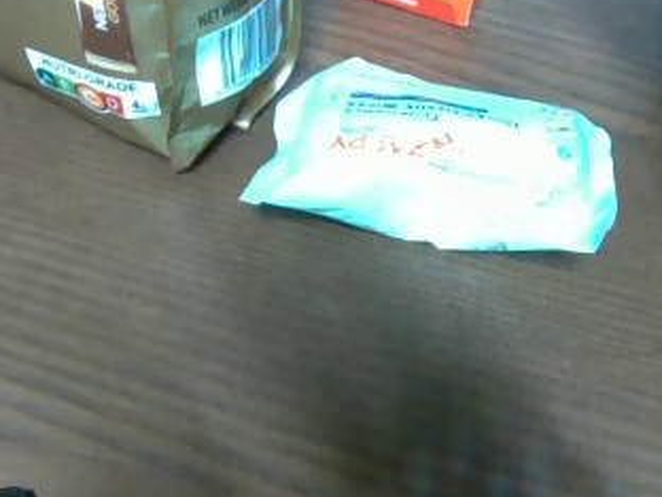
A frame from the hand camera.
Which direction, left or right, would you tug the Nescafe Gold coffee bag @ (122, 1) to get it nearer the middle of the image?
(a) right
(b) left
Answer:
a
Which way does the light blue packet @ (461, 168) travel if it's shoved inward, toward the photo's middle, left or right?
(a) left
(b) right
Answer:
a
